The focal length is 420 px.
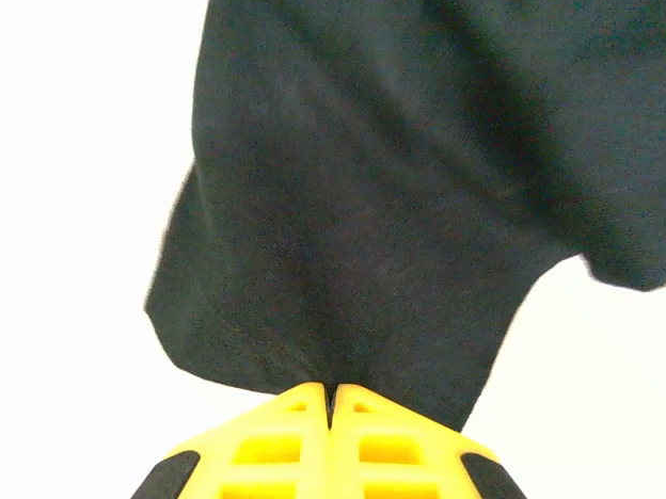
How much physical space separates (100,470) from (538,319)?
0.469 feet

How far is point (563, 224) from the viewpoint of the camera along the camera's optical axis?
0.398ft

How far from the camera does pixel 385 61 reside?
0.12 m

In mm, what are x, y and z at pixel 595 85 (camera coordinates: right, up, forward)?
(69, 43, 111)

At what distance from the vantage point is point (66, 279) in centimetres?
12.5

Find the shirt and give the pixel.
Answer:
[398, 208]

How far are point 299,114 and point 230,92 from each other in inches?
0.83

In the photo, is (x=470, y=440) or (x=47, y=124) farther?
(x=47, y=124)

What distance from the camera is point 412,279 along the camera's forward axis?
12.2cm

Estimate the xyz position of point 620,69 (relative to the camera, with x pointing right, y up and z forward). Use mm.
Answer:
(76, 47, 111)

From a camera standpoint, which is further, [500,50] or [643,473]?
[643,473]

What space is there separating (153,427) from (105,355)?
26 mm

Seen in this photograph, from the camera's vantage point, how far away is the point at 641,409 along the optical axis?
132 mm

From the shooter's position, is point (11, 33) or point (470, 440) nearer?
point (470, 440)

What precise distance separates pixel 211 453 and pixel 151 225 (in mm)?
83

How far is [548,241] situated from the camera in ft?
0.41

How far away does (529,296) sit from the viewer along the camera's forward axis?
0.427ft

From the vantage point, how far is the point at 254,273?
12.1 centimetres
